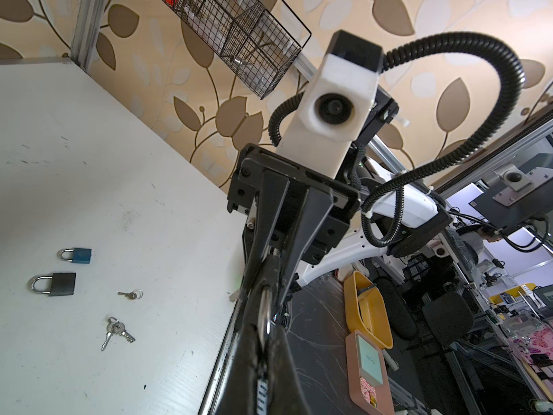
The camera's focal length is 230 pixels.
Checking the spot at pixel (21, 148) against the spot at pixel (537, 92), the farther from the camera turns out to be the spot at pixel (537, 92).
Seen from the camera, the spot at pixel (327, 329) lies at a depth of 69.4 cm.
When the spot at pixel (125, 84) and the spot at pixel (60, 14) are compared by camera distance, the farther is the spot at pixel (125, 84).
